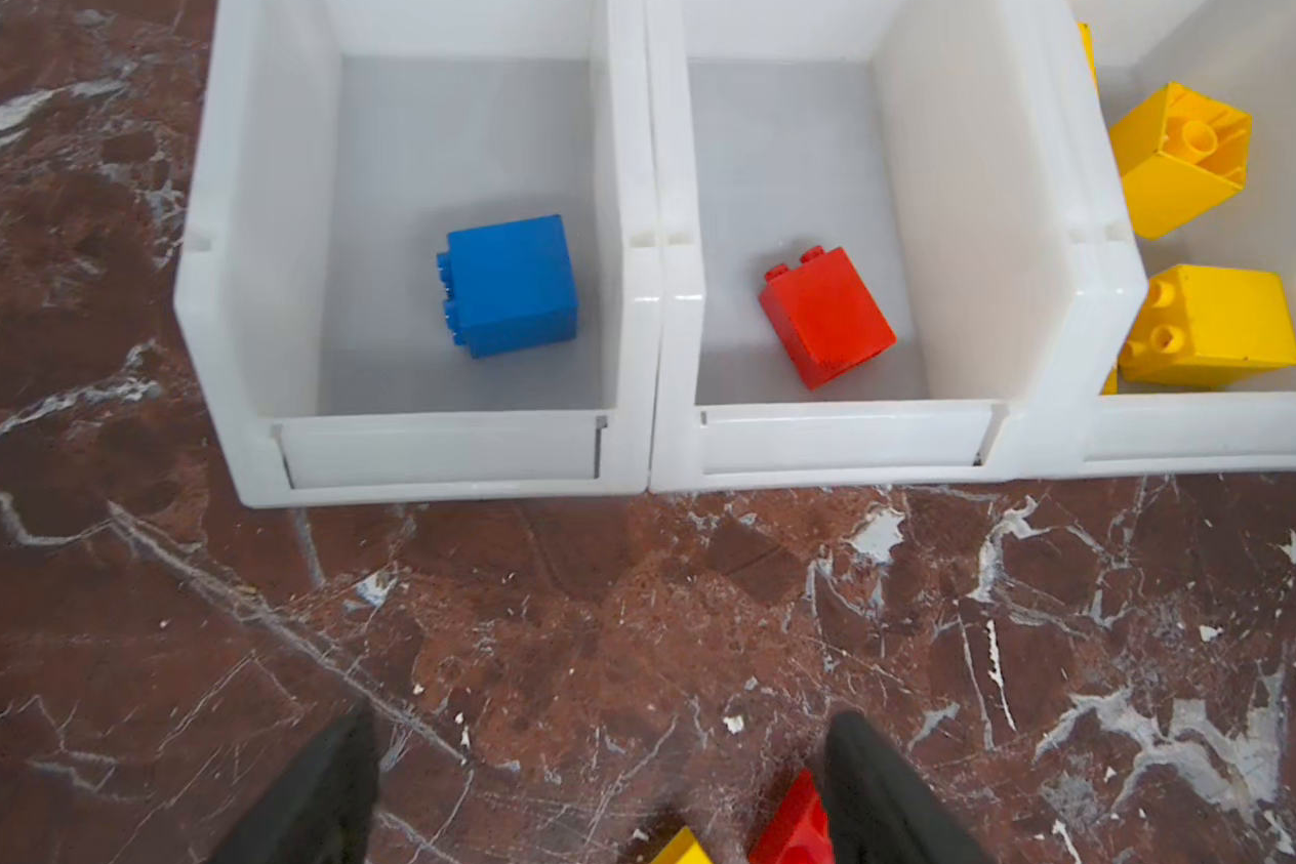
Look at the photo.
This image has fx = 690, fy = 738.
depth of the blue brick at column 502, row 270 - 22.4 centimeters
width of the red lego at column 831, row 325 in scene - 3.5 centimeters
the red lego at column 831, row 325 depth - 24.4 centimeters
